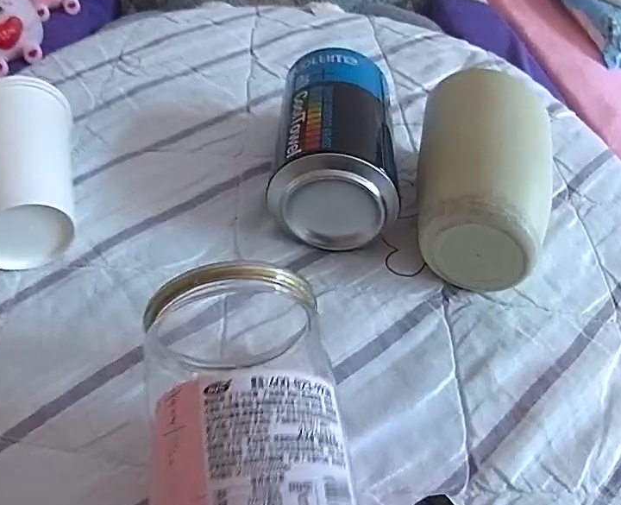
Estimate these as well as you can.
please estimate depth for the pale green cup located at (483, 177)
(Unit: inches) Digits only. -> 9.3
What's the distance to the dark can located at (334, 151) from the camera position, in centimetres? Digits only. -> 23.8
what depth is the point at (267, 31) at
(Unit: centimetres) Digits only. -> 44.3
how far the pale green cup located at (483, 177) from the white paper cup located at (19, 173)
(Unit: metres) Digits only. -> 0.216
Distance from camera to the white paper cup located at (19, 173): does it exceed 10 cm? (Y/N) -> Y
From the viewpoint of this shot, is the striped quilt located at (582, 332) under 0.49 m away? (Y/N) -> Y
